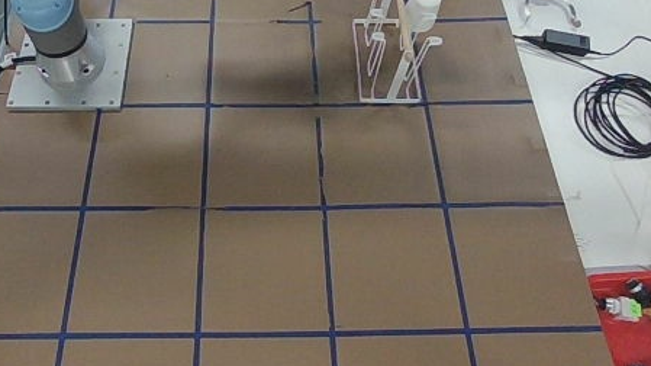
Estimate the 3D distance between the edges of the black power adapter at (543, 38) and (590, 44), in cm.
11.6
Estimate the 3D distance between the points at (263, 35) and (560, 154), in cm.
72.6
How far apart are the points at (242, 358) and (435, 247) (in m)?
0.413
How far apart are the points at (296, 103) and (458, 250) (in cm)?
44.5
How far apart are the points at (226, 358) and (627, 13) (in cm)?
131.9
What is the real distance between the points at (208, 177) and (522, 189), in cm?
63.3
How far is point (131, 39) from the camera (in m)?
1.260
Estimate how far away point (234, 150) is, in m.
1.127
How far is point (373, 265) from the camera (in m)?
1.003
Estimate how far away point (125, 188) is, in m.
1.085
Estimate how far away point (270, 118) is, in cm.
116.6
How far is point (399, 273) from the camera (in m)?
0.996
